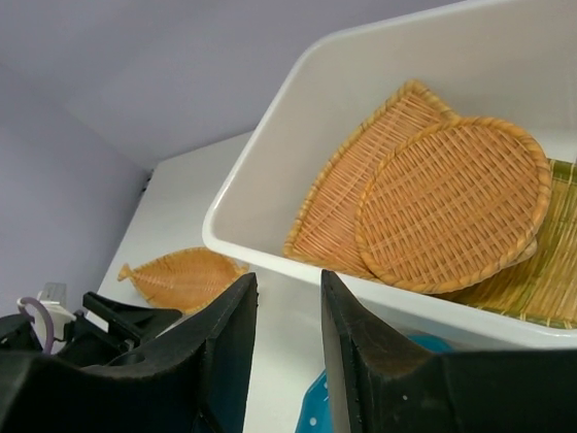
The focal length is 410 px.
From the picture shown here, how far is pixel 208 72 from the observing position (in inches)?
27.63

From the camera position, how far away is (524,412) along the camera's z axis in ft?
0.097

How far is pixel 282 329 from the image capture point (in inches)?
18.89

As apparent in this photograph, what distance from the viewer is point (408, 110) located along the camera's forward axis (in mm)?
422

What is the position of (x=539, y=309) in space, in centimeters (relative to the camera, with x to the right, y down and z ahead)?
(18.6, 6.9, 29.1)

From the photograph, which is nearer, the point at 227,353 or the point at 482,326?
the point at 227,353

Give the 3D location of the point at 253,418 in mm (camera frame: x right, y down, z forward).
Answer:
(-37, 219, 437)

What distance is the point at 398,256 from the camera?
0.359m

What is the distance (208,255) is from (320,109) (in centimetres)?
26.7

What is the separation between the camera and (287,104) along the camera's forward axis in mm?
445

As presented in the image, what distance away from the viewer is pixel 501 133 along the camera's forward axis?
0.342 m

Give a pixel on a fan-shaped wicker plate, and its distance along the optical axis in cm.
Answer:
(347, 194), 43.3 cm

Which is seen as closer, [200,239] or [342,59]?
[342,59]

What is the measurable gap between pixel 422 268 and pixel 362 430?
11.61 inches

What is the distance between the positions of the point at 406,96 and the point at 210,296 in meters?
0.363

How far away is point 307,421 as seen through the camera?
38.2 cm

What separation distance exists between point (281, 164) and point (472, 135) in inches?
7.61

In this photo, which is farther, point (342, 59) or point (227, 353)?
point (342, 59)
